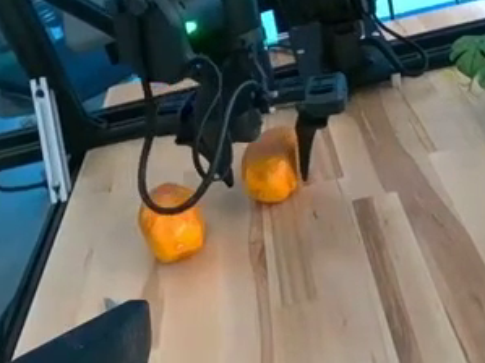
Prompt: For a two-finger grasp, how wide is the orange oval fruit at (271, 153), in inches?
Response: Looks like 2.2 inches.

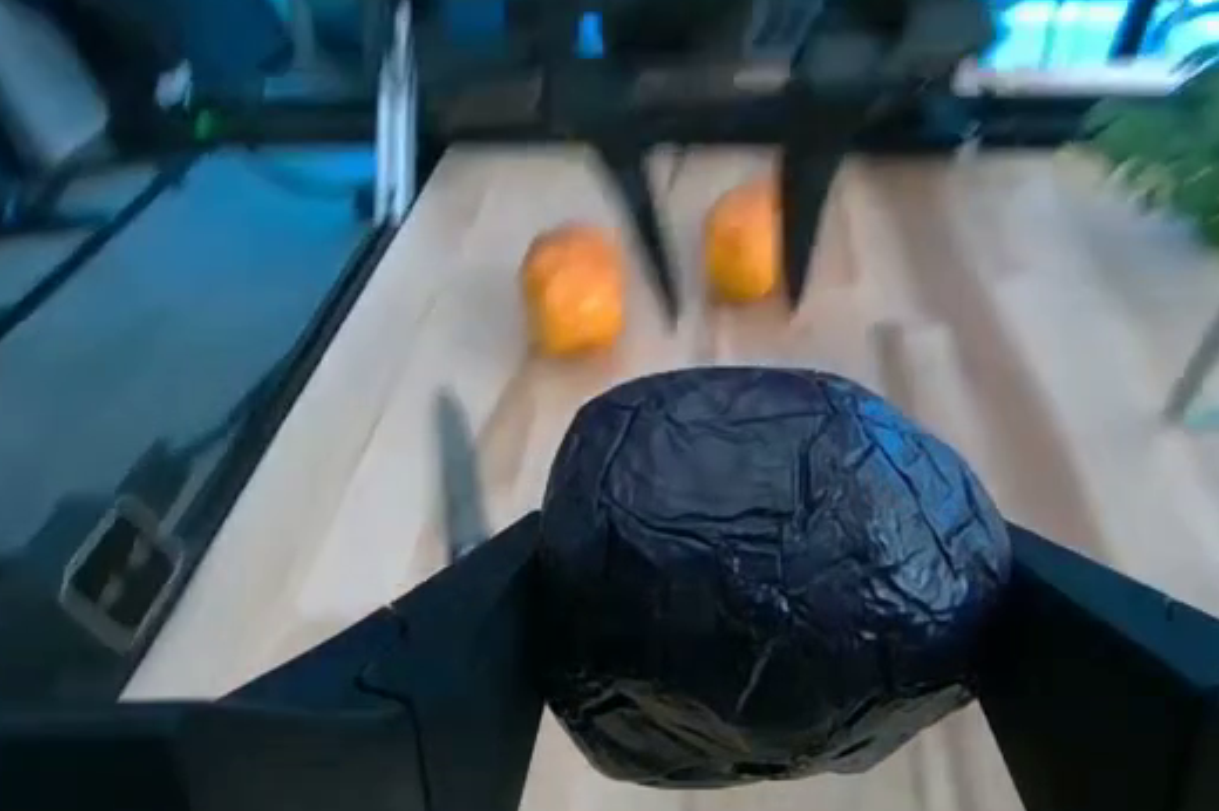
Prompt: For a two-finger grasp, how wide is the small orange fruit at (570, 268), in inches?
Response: Looks like 2.1 inches.

